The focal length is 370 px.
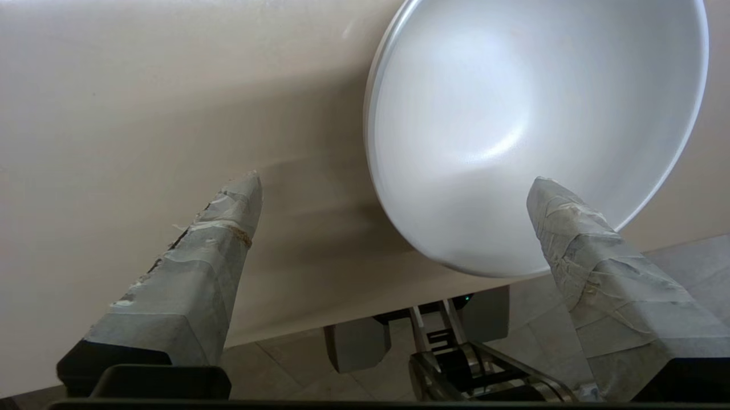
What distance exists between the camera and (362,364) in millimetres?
1146

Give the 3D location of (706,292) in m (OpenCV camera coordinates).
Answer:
(1.514, 0.369, 1.619)

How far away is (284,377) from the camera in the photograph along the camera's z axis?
1.458 metres

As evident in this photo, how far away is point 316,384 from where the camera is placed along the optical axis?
1.499m

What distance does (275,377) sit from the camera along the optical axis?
4.757 feet

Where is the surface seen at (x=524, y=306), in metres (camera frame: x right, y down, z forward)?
(0.657, 0.397, 1.512)

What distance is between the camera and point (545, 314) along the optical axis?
1554 millimetres

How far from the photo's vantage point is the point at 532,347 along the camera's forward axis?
158.1cm

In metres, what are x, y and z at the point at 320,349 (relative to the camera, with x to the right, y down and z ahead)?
(-0.165, 0.542, 1.427)

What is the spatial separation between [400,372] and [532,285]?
64.4 cm

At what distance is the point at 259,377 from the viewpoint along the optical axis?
56.52 inches

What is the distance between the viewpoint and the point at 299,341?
4.547ft

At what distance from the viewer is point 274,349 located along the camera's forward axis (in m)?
1.394
